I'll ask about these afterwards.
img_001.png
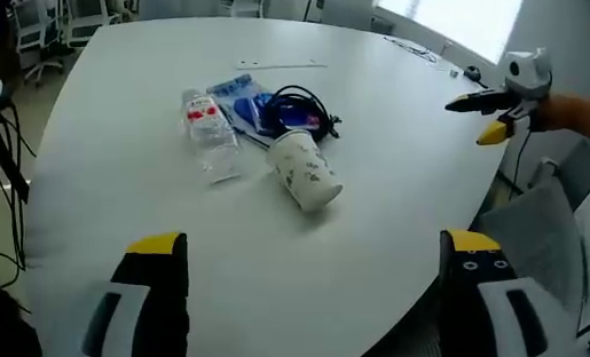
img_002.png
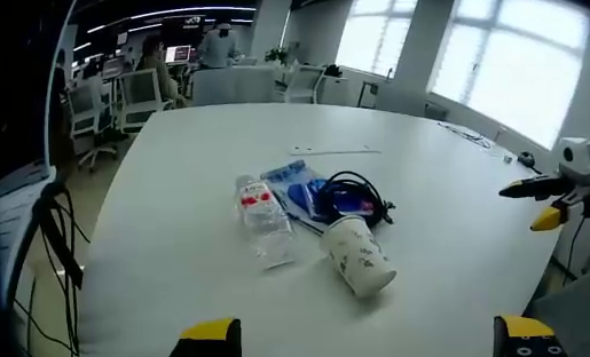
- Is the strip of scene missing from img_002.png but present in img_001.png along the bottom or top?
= bottom
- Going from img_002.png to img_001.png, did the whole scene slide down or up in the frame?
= up
